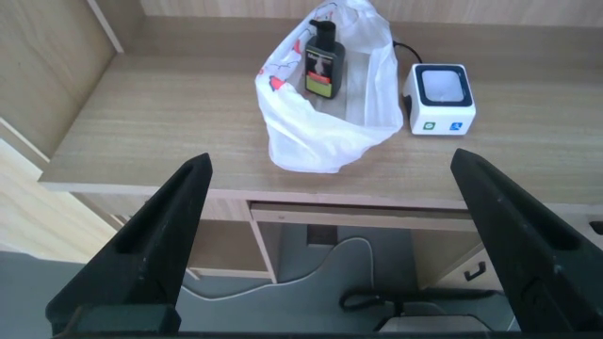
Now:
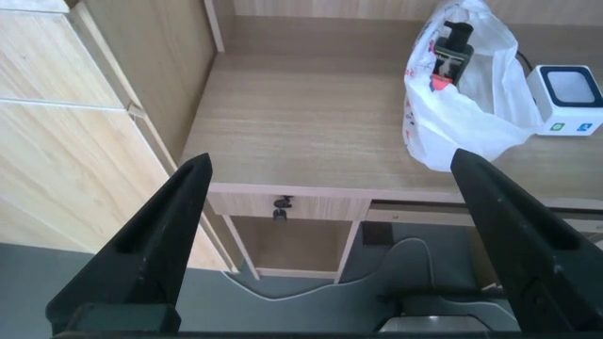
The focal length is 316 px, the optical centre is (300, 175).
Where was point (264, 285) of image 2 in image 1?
[203, 285]
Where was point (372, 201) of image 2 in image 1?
[249, 202]
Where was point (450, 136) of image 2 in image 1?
[298, 135]
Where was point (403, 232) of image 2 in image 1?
[346, 232]
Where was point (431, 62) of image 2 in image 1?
[293, 61]
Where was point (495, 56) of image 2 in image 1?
[372, 55]
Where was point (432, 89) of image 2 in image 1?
[273, 89]
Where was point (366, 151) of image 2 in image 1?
[236, 151]
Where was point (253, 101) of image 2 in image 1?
[138, 102]
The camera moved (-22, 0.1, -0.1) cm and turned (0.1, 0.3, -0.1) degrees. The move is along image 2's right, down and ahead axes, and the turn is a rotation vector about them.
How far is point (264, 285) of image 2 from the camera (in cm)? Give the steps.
Match in image 1: (203, 285)
Lens distortion: small
Corrected for the turn = (203, 285) rotated by (-0.1, -0.3, 0.1) degrees = (201, 286)
Parallax in x = 201 - 264 = -63 px
Pixels from centre = 201 - 300 = -99 px
Depth = (focal length * move right - pixels from centre * move ahead) / parallax = (316 * (-22) - (-99) * (-0.1)) / (-63) = (-6952 - 9.9) / (-63) = -6961.9 / (-63) = 110.5 cm
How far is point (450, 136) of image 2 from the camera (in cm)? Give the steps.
Match in image 1: (298, 135)
Lens distortion: small
Corrected for the turn = (298, 135) rotated by (-0.1, -0.3, 0.1) degrees = (296, 136)
Parallax in x = 296 - 450 = -154 px
Pixels from centre = 296 - 300 = -4 px
Depth = (focal length * move right - pixels from centre * move ahead) / parallax = (316 * (-22) - (-4) * (-0.1)) / (-154) = (-6952 - 0.4) / (-154) = -6952.4 / (-154) = 45.1 cm
